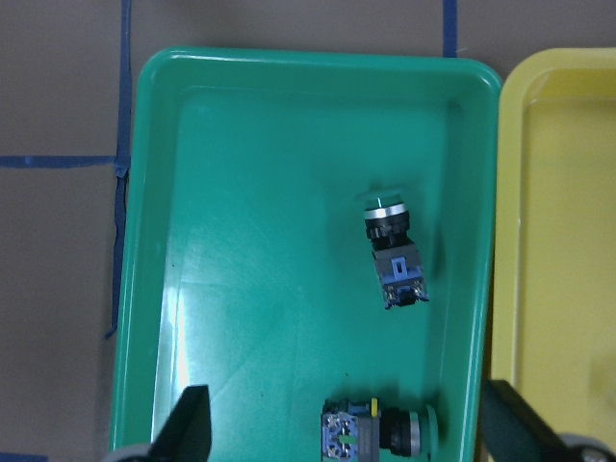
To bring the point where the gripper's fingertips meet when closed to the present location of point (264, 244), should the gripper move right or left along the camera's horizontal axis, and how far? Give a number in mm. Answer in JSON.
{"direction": "left", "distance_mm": 48}

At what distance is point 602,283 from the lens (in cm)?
33.7

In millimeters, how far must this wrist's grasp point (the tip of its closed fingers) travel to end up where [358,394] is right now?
209

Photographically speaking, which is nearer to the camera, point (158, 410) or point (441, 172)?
point (441, 172)

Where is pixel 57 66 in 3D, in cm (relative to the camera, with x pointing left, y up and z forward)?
(20.5, 13.4, 36.2)

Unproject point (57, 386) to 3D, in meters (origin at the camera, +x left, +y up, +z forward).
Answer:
(0.212, -0.131, 0.375)

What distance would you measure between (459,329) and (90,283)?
0.29 m

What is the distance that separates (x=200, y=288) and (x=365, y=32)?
23.8cm

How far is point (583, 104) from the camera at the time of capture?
331mm

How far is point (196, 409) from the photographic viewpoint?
0.13 m

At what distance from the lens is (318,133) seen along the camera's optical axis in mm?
347

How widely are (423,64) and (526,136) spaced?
96 millimetres

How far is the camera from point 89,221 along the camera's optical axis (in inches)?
14.40

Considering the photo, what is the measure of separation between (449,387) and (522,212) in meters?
0.14

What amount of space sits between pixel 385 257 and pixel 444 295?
0.06 metres

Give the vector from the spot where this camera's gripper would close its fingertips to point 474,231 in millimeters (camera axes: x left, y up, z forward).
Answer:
(-102, 57, 149)

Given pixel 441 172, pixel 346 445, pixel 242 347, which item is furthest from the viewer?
pixel 242 347

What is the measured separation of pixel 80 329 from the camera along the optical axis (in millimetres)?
371

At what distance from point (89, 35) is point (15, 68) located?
0.07 meters

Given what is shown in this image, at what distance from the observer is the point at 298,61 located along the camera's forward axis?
328 millimetres

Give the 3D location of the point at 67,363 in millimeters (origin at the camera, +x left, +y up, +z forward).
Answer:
(202, -111, 373)

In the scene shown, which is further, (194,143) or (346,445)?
(194,143)

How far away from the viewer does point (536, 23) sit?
335 millimetres

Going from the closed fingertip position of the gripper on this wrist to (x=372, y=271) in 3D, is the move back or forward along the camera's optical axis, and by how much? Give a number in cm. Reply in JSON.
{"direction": "forward", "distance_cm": 18.9}

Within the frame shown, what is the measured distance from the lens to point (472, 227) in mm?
313

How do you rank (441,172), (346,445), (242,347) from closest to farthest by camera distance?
(346,445)
(441,172)
(242,347)
